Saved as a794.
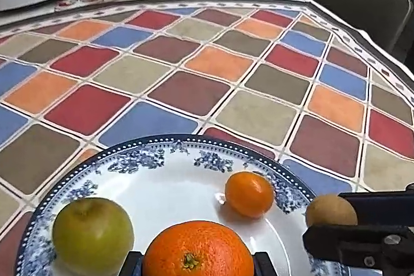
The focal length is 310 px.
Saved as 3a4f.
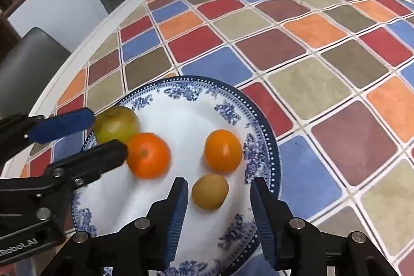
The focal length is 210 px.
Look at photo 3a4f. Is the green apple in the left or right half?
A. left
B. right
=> A. left
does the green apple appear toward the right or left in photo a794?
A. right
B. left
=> B. left
